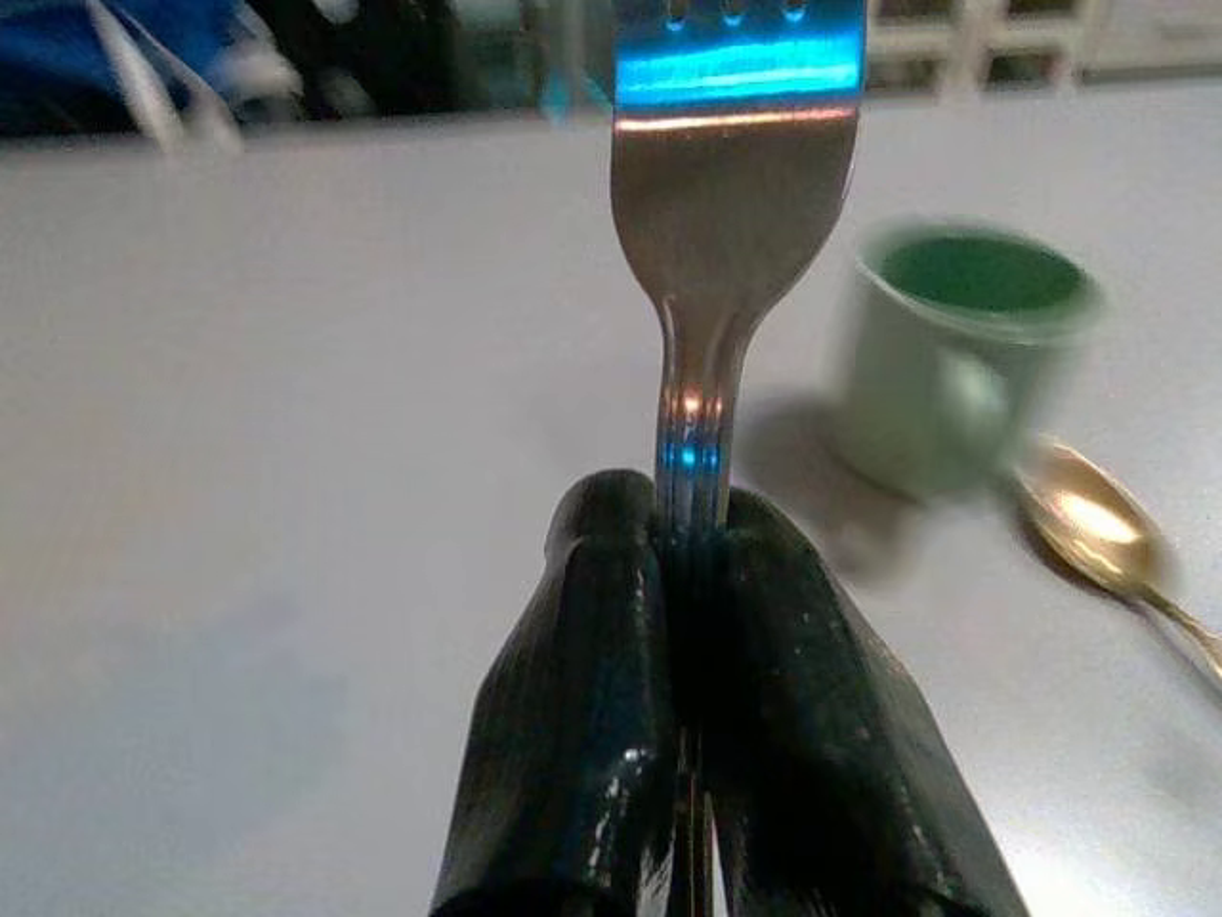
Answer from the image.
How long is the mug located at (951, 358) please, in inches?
4.2 in.
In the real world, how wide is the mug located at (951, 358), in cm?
6.7 cm.
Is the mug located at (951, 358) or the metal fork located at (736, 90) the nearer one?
The metal fork.
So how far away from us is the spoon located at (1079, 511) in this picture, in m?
0.269 m.
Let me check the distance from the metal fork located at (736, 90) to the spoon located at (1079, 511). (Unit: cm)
24.2 cm.
